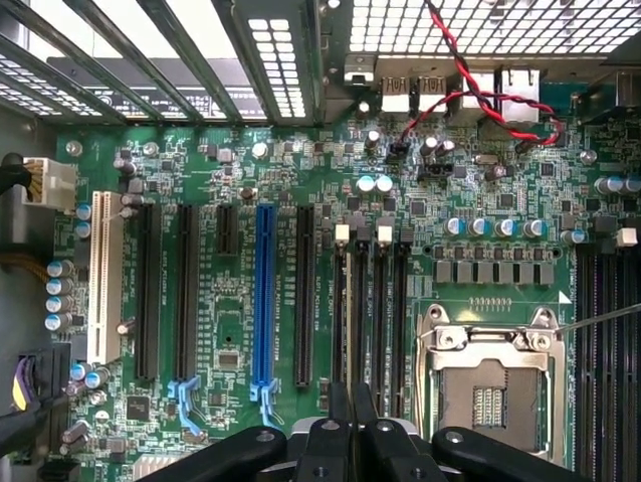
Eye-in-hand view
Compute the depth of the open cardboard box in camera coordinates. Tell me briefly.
I can't tell, because I don't see any open cardboard box.
